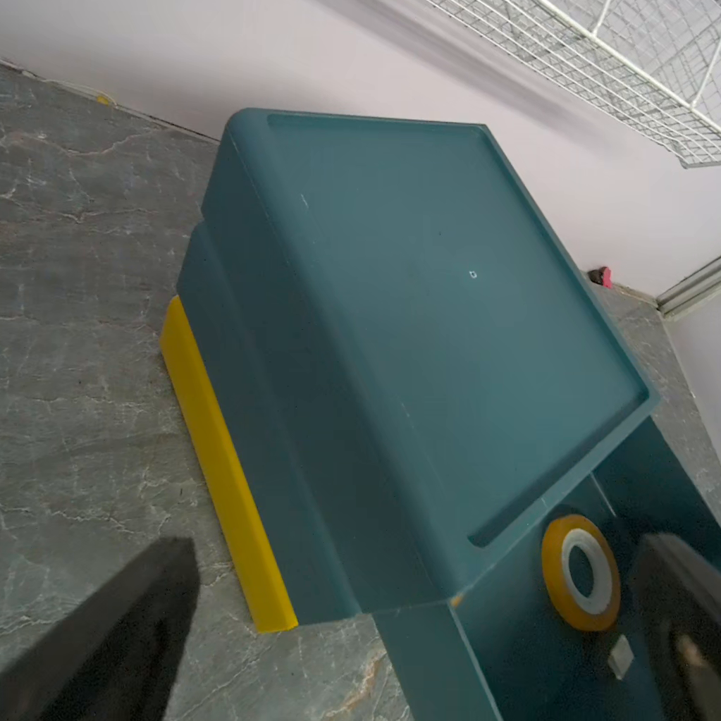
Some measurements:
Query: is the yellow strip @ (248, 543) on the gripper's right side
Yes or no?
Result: No
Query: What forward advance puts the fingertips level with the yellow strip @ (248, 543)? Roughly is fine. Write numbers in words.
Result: Thirteen centimetres
